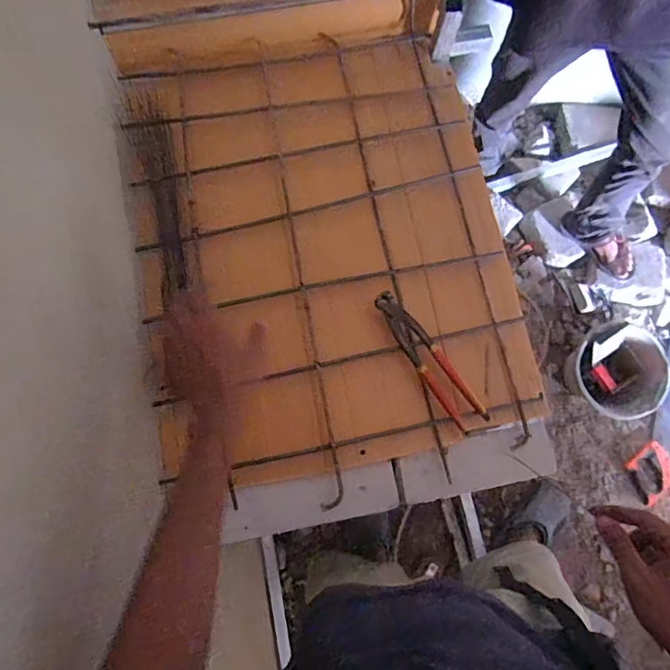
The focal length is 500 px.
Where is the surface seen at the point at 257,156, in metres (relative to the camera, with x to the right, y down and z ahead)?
(-0.121, -0.278, 0.771)

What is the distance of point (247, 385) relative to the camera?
692 millimetres

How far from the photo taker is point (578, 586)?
1.265 meters

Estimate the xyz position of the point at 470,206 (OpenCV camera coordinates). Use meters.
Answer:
(0.206, -0.195, 0.754)

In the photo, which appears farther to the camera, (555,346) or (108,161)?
(555,346)

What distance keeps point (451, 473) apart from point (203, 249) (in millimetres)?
476

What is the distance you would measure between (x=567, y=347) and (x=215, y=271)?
3.884 feet

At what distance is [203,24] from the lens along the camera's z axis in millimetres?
790

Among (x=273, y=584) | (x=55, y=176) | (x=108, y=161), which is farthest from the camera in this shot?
(x=273, y=584)

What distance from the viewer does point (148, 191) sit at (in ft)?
2.439

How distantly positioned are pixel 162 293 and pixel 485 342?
0.464m

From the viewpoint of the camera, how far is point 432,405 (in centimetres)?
68.1

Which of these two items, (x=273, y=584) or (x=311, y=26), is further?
(x=273, y=584)

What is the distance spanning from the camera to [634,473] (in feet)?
4.607

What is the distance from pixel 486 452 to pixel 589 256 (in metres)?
1.083

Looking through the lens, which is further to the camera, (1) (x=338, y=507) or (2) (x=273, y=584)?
(2) (x=273, y=584)

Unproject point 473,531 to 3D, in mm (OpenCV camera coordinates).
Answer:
(371, 528, 1328)

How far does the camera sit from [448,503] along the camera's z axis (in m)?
1.356

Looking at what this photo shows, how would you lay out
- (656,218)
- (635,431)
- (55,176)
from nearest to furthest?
(55,176), (635,431), (656,218)

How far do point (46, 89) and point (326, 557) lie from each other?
1.208 metres

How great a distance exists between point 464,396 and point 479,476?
0.368 feet

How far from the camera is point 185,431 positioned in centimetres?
64.6

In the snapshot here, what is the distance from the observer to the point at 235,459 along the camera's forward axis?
0.666 metres
